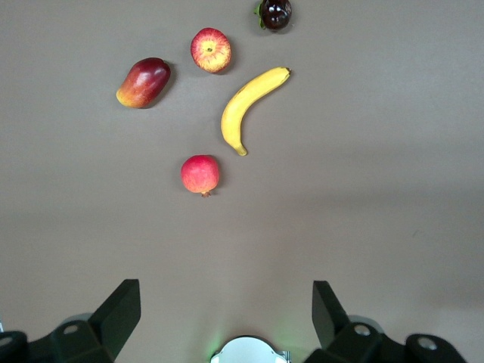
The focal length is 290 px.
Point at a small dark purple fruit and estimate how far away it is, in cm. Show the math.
Pixel: (273, 11)
Endpoints: (259, 15), (290, 15)
Apparent size = 290 - 259 = 31 px
True size ≈ 5.7 cm
Distance from the camera = focal length · true size / apparent size = 290 · 5.7 / 31 = 53.3 cm
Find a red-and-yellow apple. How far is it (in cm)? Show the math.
Pixel: (210, 51)
Endpoints: (196, 35), (226, 65)
Apparent size = √((226 - 196)² + (65 - 35)²) = 42 px
True size ≈ 7.4 cm
Distance from the camera = focal length · true size / apparent size = 290 · 7.4 / 42 = 51.1 cm
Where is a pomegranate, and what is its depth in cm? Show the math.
Pixel: (199, 172)
Endpoints: (182, 164), (217, 182)
Apparent size = √((217 - 182)² + (182 - 164)²) = 39 px
True size ≈ 7.7 cm
Distance from the camera = focal length · true size / apparent size = 290 · 7.7 / 39 = 57.3 cm
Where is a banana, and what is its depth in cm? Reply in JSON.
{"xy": [266, 82], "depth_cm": 55.4}
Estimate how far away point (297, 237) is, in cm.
66.1
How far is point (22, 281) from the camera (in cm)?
74.0
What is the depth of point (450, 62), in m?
0.556
